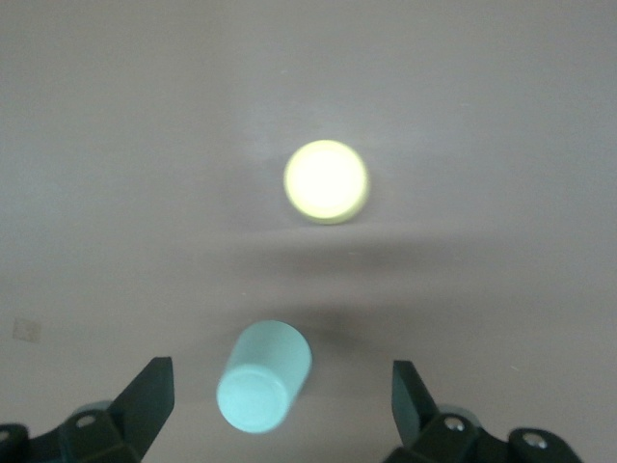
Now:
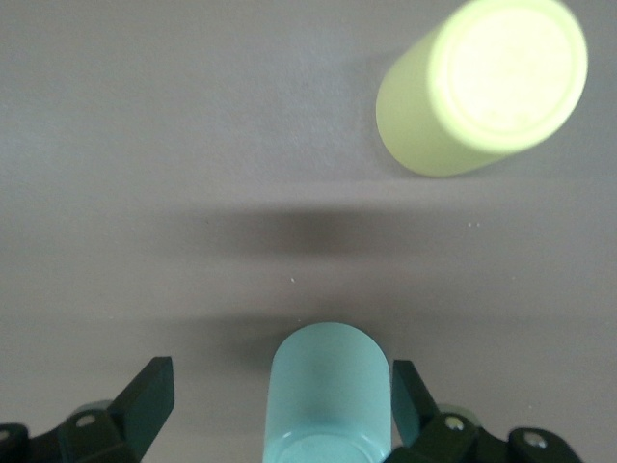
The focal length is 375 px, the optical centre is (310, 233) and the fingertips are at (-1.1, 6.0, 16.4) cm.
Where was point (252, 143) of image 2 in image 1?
[214, 209]
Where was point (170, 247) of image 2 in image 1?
[166, 276]
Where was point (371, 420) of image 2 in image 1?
[282, 371]
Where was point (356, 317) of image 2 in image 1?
[286, 316]
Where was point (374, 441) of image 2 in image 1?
[281, 384]
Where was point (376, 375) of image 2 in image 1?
[294, 351]
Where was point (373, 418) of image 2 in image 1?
[284, 372]
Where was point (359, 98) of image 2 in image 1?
[275, 180]
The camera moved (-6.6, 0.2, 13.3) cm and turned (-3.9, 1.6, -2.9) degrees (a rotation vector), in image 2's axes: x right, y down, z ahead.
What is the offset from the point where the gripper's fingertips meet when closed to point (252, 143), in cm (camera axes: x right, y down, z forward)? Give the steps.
Same point in image 1: (214, 209)
Lens distortion: small
Corrected for the turn = (214, 209) rotated by (3.9, -1.6, 2.9) degrees = (204, 178)
Parallax in x = 204 - 252 = -48 px
Pixels from centre = 204 - 310 = -106 px
Depth = (focal length * move right - pixels from centre * move ahead) / parallax = (375 * (-6.6) - (-106) * 13.3) / (-48) = (-2475 - (-1409.8)) / (-48) = -1065.2 / (-48) = 22.2 cm
Right of the camera = (x - centre x) * depth / focal length = (252 - 310) * 22.2 / 375 = -3.4 cm
Down from the camera = (y - centre y) * depth / focal length = (143 - 233) * 22.2 / 375 = -5.3 cm
From the fingertips = (right, down, depth) - fingertips = (-3.4, -5.3, 22.2) - (-1.1, 6.0, 16.4) = (-2.3, -11.3, 5.8) cm
Between the fingers? no
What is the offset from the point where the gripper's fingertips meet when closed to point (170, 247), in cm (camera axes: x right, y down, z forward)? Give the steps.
Same point in image 1: (166, 276)
Lens distortion: small, but the point shifts too little to triangulate reliably
Depth ≈ 23.2 cm
Right of the camera = (x - centre x) * depth / focal length = (170 - 310) * 23.2 / 375 = -8.7 cm
Down from the camera = (y - centre y) * depth / focal length = (247 - 233) * 23.2 / 375 = 0.9 cm
From the fingertips = (right, down, depth) - fingertips = (-8.7, 0.9, 23.2) - (-1.1, 6.0, 16.4) = (-7.6, -5.1, 6.8) cm
Between the fingers? no
